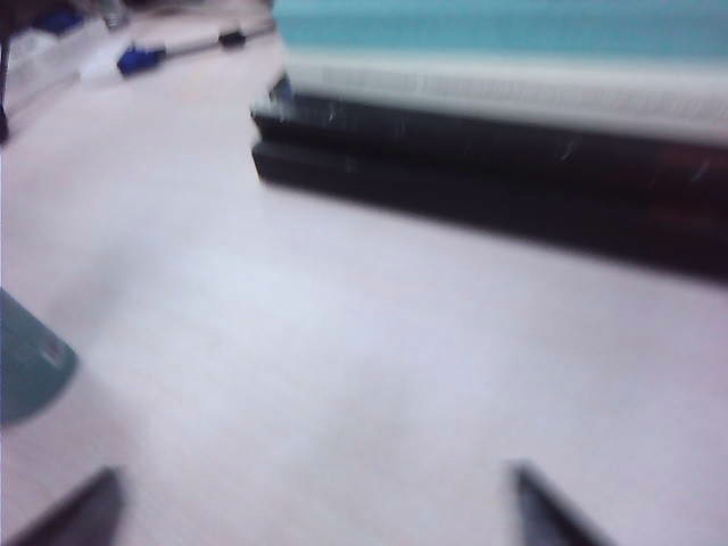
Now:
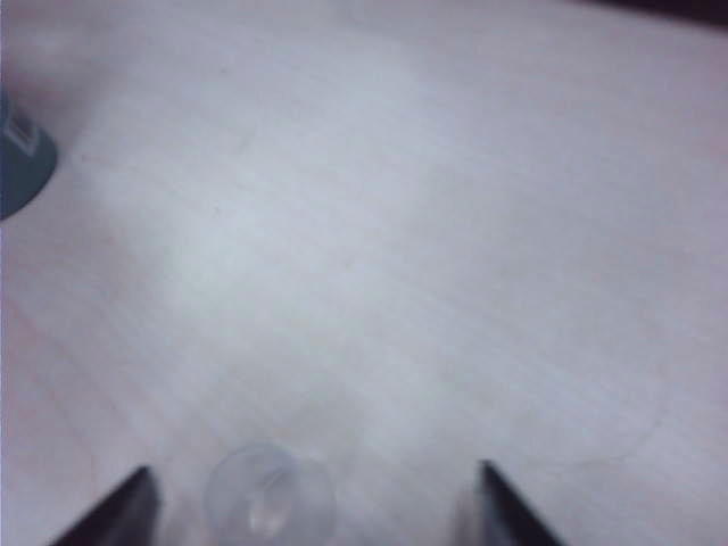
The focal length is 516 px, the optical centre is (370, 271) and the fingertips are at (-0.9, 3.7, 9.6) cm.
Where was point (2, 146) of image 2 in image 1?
[40, 366]
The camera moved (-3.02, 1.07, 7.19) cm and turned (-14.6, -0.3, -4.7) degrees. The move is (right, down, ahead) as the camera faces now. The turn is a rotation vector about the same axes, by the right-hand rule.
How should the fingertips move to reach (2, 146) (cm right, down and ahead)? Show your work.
Match in image 1: (40, 366)
Lens distortion: small
Without the rotation = (40, 366) rotated by (14.6, 0.3, 4.7) degrees = (45, 207)
Shift in y = 207 - 146 = 61 px
Pixels from centre = 207 - 271 = -64 px
Depth = (focal length * move down - pixels from centre * move ahead) / shift = (516 * 1.07 - (-64) * 7.19) / 61 = (552.12 - (-460.16)) / 61 = 1012.28 / 61 = 16.6 cm
Right of the camera = (x - centre x) * depth / focal length = (2 - 370) * 16.6 / 516 = -11.8 cm
Down from the camera = (y - centre y) * depth / focal length = (146 - 271) * 16.6 / 516 = -4.0 cm
From the fingertips = (right, down, depth) - fingertips = (-11.8, -4.0, 16.6) - (-0.9, 3.7, 9.6) = (-10.9, -7.7, 7.0) cm
Between the fingers? no
